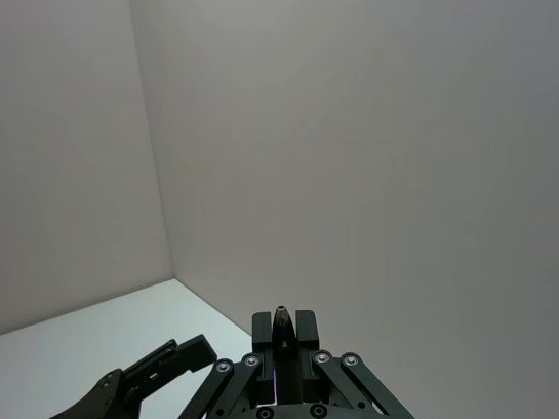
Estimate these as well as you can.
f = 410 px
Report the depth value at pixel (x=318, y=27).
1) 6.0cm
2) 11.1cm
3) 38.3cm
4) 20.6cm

3

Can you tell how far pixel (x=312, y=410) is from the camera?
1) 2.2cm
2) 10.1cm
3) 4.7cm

2

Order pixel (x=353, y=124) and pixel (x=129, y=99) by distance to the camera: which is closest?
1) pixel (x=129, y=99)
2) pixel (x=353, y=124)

2

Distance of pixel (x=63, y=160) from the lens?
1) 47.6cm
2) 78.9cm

2

